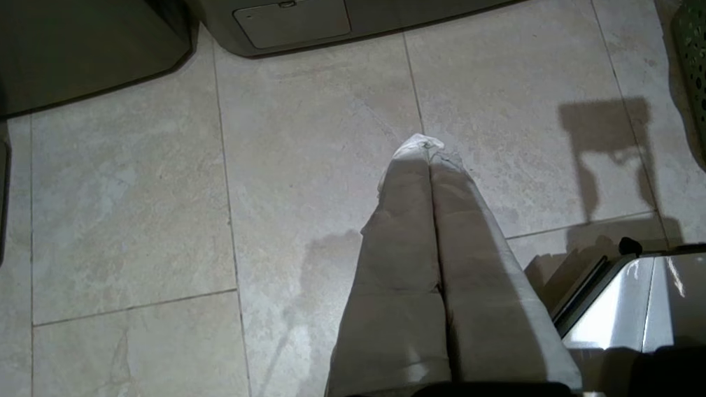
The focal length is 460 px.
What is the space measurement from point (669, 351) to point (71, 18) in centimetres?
80.1

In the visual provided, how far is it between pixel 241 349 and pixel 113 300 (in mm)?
221

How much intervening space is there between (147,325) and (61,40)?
43.4cm

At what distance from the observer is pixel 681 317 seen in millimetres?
419

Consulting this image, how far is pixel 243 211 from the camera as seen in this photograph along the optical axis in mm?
750

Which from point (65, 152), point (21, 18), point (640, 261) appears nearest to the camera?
point (640, 261)

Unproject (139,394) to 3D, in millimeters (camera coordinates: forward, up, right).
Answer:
(722, -299, -324)

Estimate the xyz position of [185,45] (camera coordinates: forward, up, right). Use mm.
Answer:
(767, 255, -278)

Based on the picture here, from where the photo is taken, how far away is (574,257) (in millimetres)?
679

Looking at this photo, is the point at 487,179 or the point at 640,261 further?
the point at 487,179

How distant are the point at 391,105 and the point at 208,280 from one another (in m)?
0.408

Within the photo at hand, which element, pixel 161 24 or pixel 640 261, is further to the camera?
pixel 161 24

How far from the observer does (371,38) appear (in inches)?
30.75

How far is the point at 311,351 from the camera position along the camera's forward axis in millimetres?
703

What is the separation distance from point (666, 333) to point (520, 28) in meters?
0.544

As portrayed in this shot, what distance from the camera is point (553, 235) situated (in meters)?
0.689

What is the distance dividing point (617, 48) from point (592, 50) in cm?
4.3

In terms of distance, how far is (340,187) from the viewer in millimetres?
739

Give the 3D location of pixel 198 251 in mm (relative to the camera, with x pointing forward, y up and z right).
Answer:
(747, -84, -245)

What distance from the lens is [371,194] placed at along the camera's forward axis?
0.734m

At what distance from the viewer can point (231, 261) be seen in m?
0.739

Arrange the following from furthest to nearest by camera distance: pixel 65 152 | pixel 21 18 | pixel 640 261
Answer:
pixel 65 152 > pixel 21 18 > pixel 640 261

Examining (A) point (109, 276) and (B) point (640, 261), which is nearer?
(B) point (640, 261)
